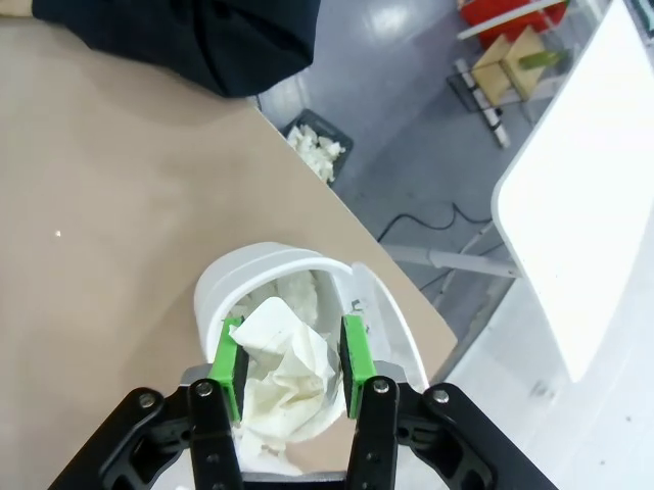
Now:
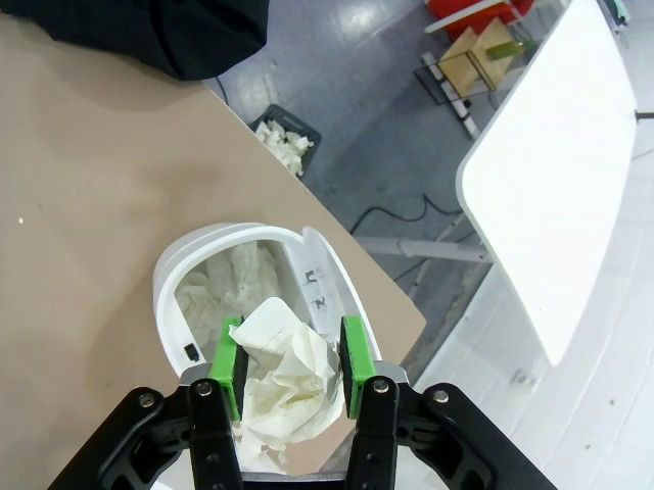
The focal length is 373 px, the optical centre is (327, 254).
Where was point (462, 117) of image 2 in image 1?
[493, 126]
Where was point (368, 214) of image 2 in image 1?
[396, 222]
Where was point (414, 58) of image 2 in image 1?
[446, 65]
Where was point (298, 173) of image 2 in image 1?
[330, 179]
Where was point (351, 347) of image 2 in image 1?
on the gripper
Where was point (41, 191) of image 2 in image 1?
[79, 204]
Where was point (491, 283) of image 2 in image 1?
[515, 294]
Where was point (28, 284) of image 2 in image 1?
[64, 297]
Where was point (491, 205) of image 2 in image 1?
[524, 225]
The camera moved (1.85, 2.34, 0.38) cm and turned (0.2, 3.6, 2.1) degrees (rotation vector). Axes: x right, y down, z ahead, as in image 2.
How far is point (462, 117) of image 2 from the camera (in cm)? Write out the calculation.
In image 1: (493, 126)
Lens distortion: too large to triangulate
Depth by eye ≈ 168.0 cm
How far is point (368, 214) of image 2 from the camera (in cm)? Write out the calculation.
In image 1: (396, 222)
Lens distortion: small
Without the rotation = (396, 222) rotated by (-0.2, -3.6, -2.1) degrees = (371, 222)
Shift in y = 222 − 214 = 8 px, too small to triangulate
Depth by eye ≈ 149.7 cm
